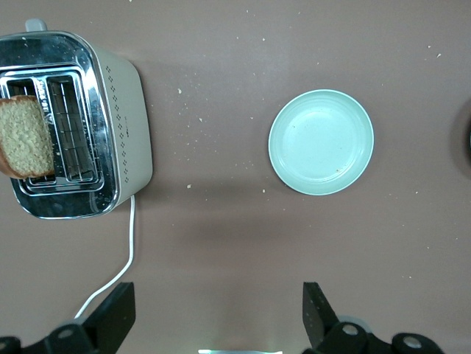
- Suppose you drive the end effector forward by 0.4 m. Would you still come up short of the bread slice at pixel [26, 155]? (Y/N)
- N
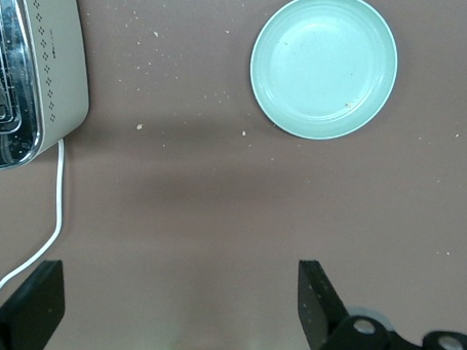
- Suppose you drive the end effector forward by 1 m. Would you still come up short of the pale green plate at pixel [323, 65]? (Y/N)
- N
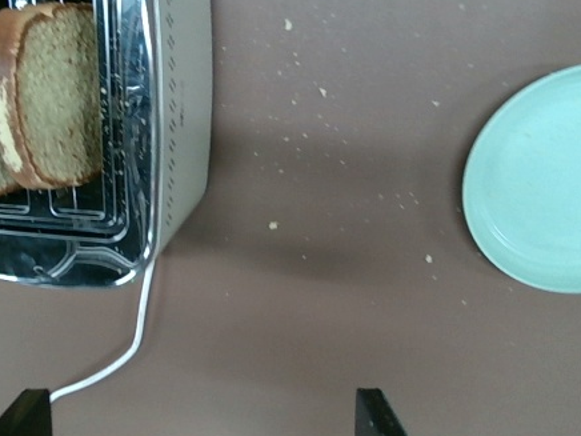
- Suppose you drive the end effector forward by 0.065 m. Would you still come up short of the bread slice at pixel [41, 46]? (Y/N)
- Y
